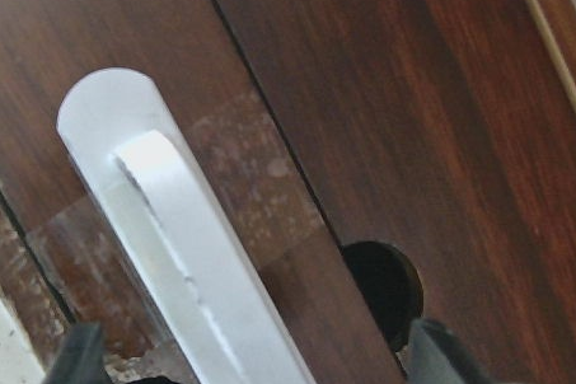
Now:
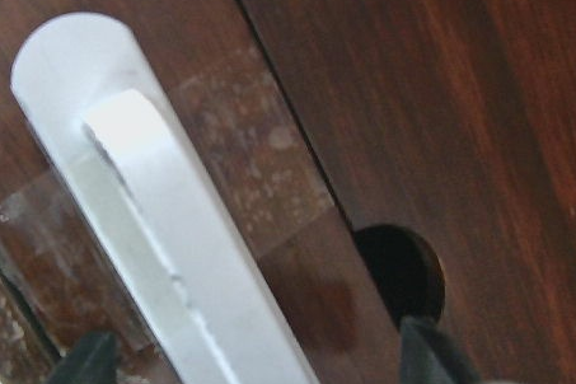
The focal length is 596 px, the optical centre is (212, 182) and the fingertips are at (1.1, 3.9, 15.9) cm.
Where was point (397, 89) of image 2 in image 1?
[377, 126]
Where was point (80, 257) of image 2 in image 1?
[111, 266]
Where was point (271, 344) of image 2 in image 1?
[267, 334]
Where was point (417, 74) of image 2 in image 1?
[395, 113]
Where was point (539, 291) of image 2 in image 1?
[509, 300]
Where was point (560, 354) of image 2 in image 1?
[530, 356]
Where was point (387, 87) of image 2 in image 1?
[368, 124]
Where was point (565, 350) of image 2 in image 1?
[534, 353]
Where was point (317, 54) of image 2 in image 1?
[308, 97]
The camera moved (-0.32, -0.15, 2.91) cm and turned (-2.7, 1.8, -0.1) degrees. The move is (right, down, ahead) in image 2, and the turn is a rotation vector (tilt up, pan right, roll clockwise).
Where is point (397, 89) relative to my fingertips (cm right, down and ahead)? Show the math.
Match in image 1: (377, 126)
Lens distortion: small
With the camera's turn undone = (377, 126) rotated by (2.7, -1.8, 0.1) degrees = (358, 98)
Disparity in x = 358 − 397 = -39 px
Pixels from centre = 358 − 212 = 146 px
Depth = (focal length × move right − pixels from centre × move ahead) ÷ disparity = (596 × (-0.32) − 146 × 2.91) ÷ (-39) = (-190.72 − 424.86) ÷ (-39) = -615.58 ÷ (-39) = 15.8 cm
Right of the camera = (x − centre x) × depth ÷ focal length = (397 − 212) × 15.8 ÷ 596 = 4.9 cm
Down from the camera = (y − centre y) × depth ÷ focal length = (89 − 182) × 15.8 ÷ 596 = -2.5 cm
Offset = (right, down, depth) − fingertips = (4.9, -2.5, 15.8) − (1.1, 3.9, 15.9) = (3.8, -6.4, -0.1) cm
Between the fingers? no
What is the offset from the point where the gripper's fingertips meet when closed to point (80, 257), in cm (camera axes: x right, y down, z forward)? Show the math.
Match in image 1: (111, 266)
Lens distortion: small
With the camera's turn undone = (111, 266) rotated by (2.7, -1.8, 0.1) degrees = (92, 238)
Disparity in y = 238 − 257 = -19 px
Pixels from centre = 238 − 182 = 56 px
Depth = (focal length × move down − pixels from centre × move ahead) ÷ disparity = (596 × (-0.15) − 56 × 2.91) ÷ (-19) = (-89.4 − 162.96) ÷ (-19) = -252.36 ÷ (-19) = 13.3 cm
Right of the camera = (x − centre x) × depth ÷ focal length = (80 − 212) × 13.3 ÷ 596 = -2.9 cm
Down from the camera = (y − centre y) × depth ÷ focal length = (257 − 182) × 13.3 ÷ 596 = 1.7 cm
Offset = (right, down, depth) − fingertips = (-2.9, 1.7, 13.3) − (1.1, 3.9, 15.9) = (-4.0, -2.2, -2.6) cm
Between the fingers? no
